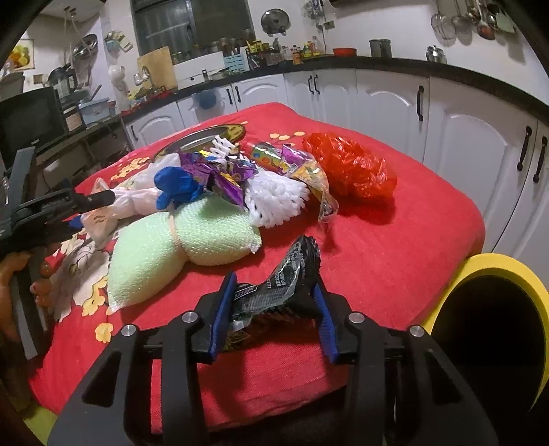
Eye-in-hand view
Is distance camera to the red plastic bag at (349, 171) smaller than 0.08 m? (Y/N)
N

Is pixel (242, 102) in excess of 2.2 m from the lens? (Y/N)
N

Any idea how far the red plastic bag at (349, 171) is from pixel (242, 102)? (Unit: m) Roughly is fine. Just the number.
1.51

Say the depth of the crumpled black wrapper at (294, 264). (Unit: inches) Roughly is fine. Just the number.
4

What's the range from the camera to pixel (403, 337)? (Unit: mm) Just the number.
64

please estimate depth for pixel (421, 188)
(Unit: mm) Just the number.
177

